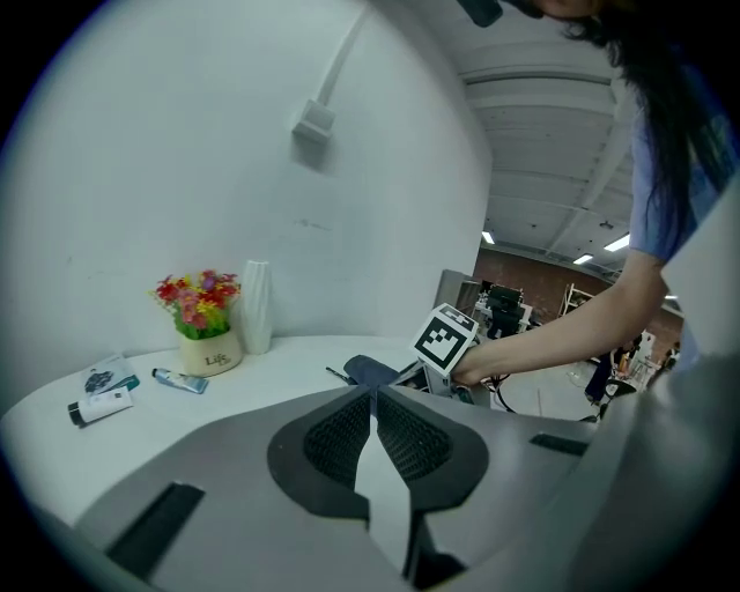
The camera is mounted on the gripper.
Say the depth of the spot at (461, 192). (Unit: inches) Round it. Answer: 41
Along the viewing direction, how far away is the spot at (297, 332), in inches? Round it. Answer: 20
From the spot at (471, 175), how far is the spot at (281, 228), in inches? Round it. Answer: 58
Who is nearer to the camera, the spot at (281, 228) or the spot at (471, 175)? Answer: spot at (281, 228)
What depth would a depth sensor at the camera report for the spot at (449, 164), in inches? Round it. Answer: 33
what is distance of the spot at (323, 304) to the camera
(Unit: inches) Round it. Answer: 21
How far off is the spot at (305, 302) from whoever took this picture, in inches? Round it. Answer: 19
